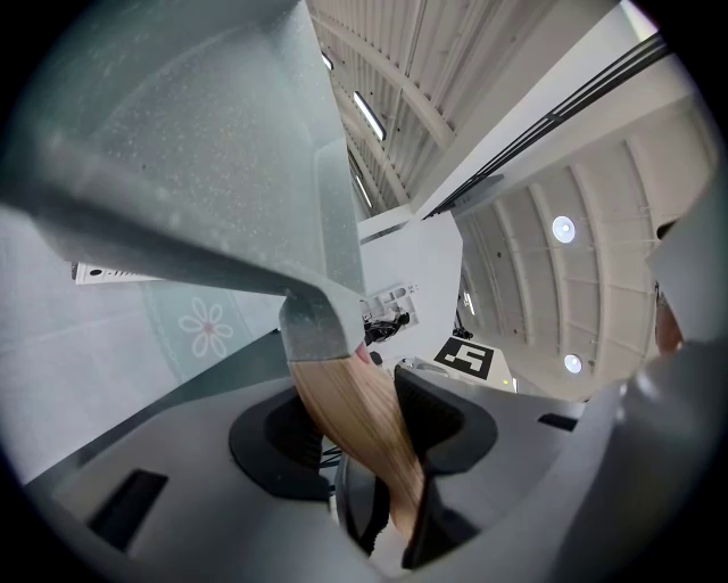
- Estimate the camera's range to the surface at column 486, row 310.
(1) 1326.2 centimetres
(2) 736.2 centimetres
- (2) 736.2 centimetres
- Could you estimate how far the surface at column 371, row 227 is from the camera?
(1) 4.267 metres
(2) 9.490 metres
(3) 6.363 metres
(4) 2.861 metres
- (4) 2.861 metres
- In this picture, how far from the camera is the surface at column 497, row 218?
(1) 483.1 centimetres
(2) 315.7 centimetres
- (1) 483.1 centimetres
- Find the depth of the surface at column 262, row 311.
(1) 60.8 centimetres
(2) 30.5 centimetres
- (1) 60.8 centimetres
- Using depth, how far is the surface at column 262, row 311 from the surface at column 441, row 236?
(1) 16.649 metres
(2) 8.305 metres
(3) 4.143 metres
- (3) 4.143 metres
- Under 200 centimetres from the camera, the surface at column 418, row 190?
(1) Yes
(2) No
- (2) No
